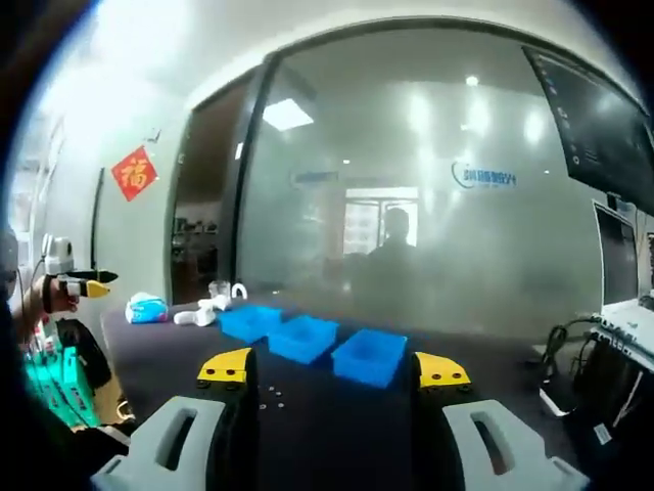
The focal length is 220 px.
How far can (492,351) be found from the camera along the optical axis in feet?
1.425

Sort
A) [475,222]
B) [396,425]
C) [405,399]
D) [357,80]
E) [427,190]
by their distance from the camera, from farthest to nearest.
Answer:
1. [357,80]
2. [427,190]
3. [475,222]
4. [405,399]
5. [396,425]

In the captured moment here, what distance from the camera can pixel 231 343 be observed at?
455 millimetres

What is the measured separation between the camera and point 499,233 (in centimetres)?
55.2

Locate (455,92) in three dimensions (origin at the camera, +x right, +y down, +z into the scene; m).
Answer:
(0.454, -0.624, 0.579)

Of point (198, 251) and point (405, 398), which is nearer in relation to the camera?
point (405, 398)

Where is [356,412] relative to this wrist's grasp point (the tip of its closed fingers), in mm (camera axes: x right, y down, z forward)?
(16, 189, 139)

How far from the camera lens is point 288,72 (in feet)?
2.911

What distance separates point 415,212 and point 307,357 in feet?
1.751

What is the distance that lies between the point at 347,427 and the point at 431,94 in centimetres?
100.3

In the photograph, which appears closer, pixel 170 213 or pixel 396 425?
pixel 396 425

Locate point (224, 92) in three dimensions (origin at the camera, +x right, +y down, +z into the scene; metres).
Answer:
(-0.894, -1.256, 1.173)

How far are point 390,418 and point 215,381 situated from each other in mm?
295

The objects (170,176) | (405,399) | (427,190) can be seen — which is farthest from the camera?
(170,176)

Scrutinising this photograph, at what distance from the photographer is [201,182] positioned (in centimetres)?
121.8

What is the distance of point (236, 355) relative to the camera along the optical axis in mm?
90

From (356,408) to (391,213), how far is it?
0.582 metres

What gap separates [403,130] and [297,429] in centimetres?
86.8

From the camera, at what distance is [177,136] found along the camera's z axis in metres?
1.247

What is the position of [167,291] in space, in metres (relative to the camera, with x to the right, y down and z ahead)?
(-1.406, 0.312, 1.351)

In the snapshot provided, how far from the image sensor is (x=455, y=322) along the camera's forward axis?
2.003ft

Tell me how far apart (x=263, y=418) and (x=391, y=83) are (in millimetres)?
1092

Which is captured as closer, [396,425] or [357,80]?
[396,425]

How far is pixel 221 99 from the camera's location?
1.187m

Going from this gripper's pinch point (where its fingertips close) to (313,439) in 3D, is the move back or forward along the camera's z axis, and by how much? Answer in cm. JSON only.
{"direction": "forward", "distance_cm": 7.6}

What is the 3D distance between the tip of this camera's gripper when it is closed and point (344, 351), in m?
0.323

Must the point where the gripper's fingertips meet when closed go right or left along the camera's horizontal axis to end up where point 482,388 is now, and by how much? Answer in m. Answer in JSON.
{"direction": "right", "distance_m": 0.265}
